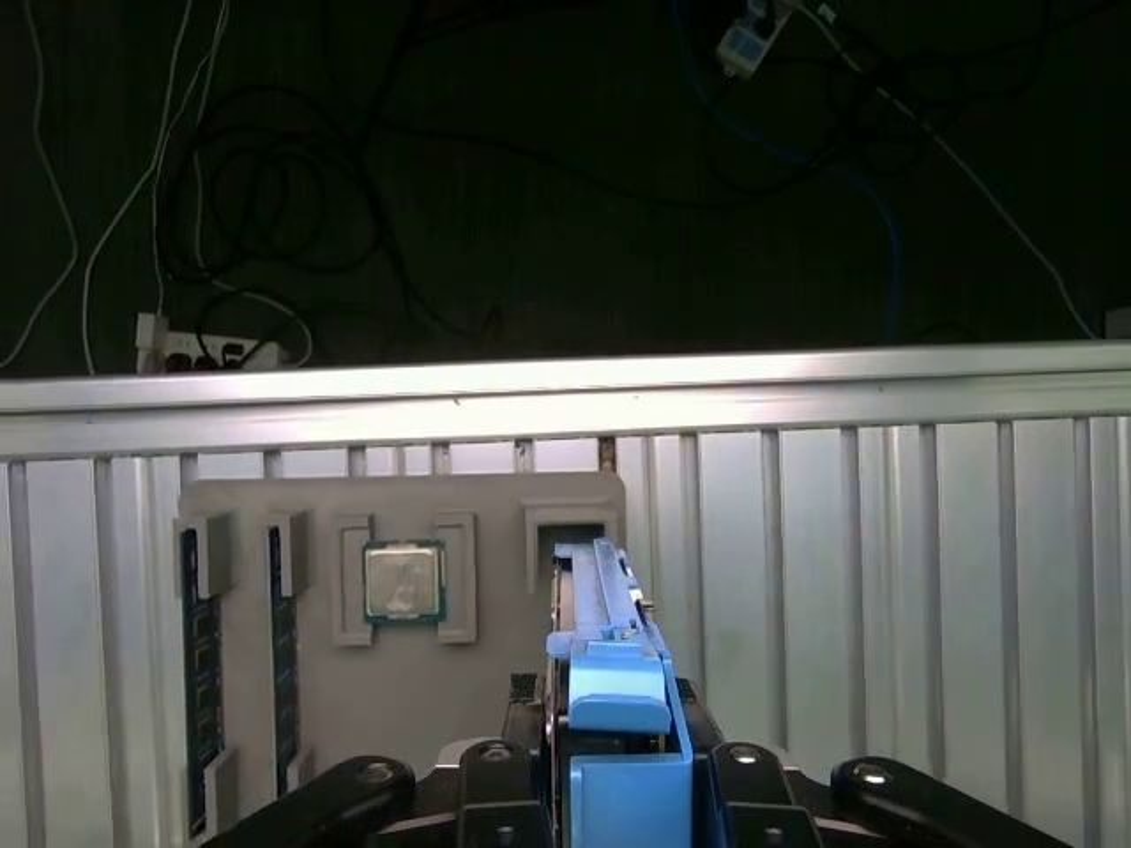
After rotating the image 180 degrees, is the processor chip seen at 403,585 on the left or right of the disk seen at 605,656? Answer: right
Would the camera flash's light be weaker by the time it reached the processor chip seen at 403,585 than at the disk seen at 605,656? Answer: yes
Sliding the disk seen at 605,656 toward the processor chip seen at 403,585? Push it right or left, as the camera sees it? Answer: left
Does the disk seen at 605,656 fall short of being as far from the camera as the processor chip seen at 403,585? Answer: yes
